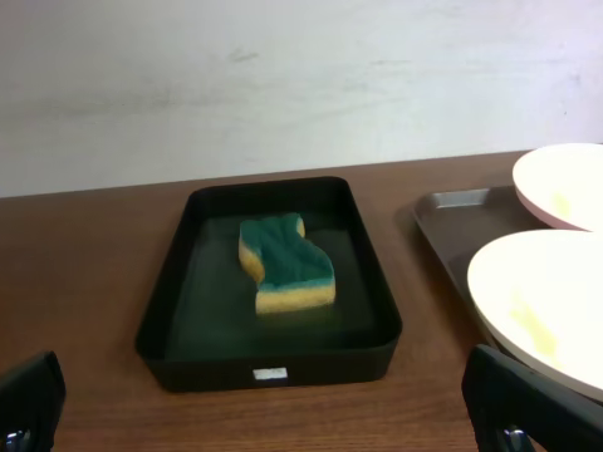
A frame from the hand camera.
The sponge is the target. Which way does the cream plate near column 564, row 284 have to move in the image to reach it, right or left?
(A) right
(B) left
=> B
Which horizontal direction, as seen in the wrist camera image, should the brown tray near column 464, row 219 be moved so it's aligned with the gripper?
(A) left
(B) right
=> A
